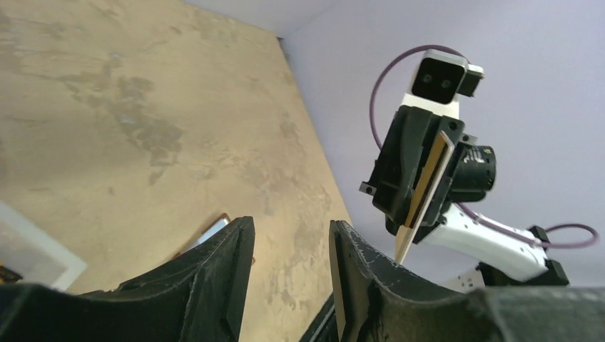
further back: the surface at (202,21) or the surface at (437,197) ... the surface at (202,21)
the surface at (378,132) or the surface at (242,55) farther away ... the surface at (378,132)
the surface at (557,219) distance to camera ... 738 millimeters
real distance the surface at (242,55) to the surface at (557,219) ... 859 millimeters
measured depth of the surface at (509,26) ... 701 millimeters
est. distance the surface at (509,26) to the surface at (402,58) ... 245 millimeters
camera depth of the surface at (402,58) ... 809 millimeters
